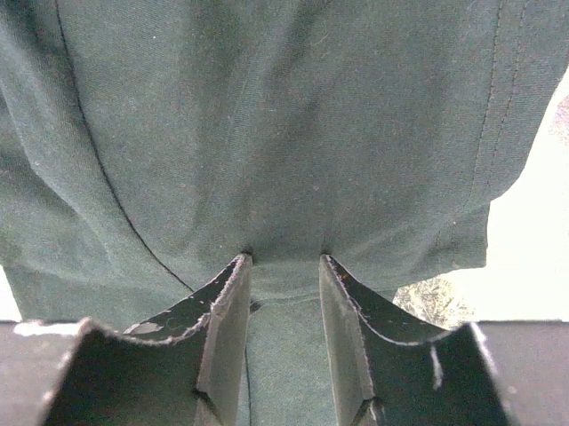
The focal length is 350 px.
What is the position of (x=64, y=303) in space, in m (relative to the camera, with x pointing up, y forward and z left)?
(-0.051, 0.205, 0.133)

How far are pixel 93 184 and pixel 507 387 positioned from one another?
0.523 feet

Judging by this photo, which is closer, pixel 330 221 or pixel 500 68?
pixel 500 68

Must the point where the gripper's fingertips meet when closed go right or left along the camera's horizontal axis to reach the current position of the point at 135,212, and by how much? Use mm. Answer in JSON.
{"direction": "left", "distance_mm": 66}

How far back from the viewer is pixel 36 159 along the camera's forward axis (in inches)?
5.72

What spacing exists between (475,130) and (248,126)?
81 mm

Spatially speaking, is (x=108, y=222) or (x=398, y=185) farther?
(x=108, y=222)

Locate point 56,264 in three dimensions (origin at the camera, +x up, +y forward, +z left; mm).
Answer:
(-26, 186, 125)

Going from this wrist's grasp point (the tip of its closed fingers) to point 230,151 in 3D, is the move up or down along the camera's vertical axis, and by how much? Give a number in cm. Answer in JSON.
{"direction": "up", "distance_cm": 4.5}

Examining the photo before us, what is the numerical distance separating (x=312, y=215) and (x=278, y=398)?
5.29 inches

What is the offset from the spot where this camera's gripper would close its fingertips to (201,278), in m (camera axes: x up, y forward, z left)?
(-0.010, 0.019, 0.040)

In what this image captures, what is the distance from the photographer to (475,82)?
0.115 metres

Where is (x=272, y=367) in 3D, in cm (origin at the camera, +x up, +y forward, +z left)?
(-8.9, 20.5, 0.9)

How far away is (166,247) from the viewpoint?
0.158m

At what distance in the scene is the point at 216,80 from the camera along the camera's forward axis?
12.9 centimetres

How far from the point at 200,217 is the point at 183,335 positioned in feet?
0.296

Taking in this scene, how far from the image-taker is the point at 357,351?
68mm

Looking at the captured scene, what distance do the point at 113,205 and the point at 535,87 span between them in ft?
0.551

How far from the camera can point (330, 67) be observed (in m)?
0.122

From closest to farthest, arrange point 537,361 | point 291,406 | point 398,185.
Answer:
point 537,361 → point 398,185 → point 291,406

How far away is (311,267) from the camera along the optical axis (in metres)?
0.159

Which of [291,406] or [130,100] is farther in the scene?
[291,406]

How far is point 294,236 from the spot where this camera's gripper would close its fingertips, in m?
0.012

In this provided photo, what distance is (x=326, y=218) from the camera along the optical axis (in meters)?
0.145

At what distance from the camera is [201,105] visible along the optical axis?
132 millimetres

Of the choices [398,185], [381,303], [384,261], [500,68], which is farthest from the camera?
[384,261]

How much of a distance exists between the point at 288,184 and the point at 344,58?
5.0 cm
